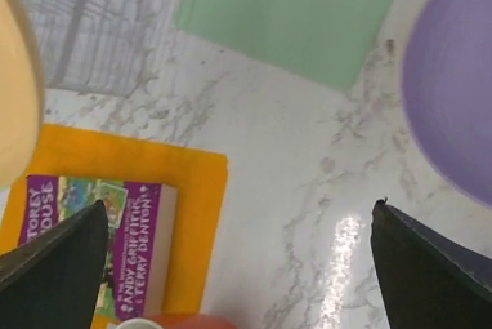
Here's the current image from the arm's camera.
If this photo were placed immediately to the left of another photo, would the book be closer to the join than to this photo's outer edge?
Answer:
No.
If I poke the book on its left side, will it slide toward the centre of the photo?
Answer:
Yes.
